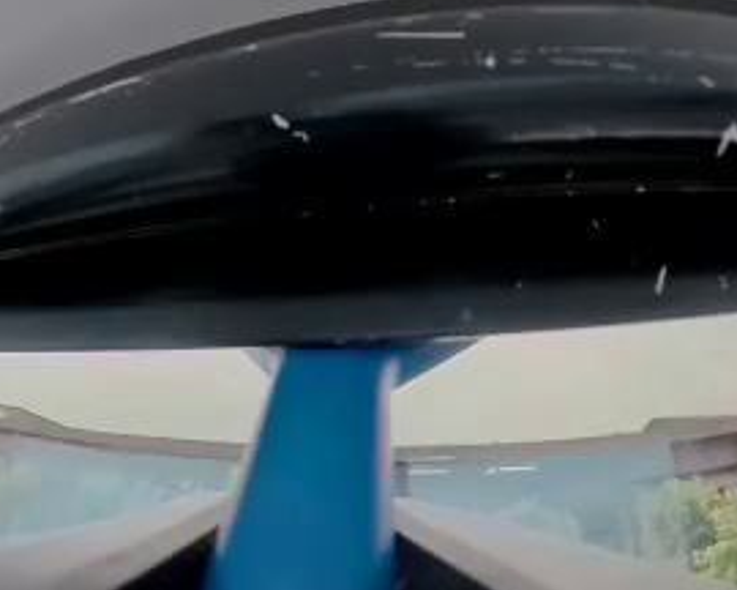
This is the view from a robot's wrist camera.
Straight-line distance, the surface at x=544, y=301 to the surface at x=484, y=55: two inches.
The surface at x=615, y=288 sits four inches from the camera.
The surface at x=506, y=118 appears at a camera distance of three inches.
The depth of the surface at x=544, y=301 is four inches.
